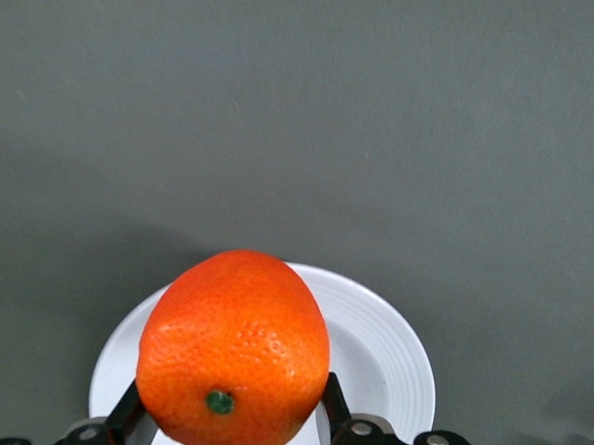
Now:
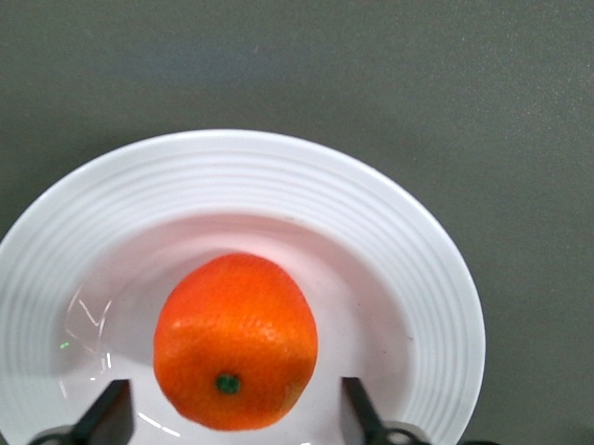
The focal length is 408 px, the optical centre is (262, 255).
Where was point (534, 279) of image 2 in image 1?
[472, 330]
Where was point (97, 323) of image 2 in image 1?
hidden
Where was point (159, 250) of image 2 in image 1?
hidden
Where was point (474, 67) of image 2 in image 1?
[413, 200]
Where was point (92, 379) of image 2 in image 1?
hidden
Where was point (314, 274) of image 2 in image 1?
hidden
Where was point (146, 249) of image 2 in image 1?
hidden
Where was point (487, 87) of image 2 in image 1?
[423, 211]
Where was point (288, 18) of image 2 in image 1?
[289, 179]
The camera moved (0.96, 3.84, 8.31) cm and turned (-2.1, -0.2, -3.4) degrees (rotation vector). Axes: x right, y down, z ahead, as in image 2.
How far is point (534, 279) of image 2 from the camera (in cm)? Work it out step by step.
Same point in image 1: (472, 330)
Lens distortion: small
With the camera's turn undone = (472, 330) rotated by (2.1, 0.2, 3.4) degrees = (468, 327)
Parallax in x = 468 - 534 = -66 px
Pixels from centre = 468 - 262 = 206 px
Depth = (focal length * move right - pixels from centre * move ahead) / parallax = (408 * 0.96 - 206 * 8.31) / (-66) = (391.68 - 1711.86) / (-66) = -1320.18 / (-66) = 20.0 cm
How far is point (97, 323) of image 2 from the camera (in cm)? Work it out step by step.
Same point in image 1: hidden, so can't triangulate
Estimated depth ~ 18.8 cm
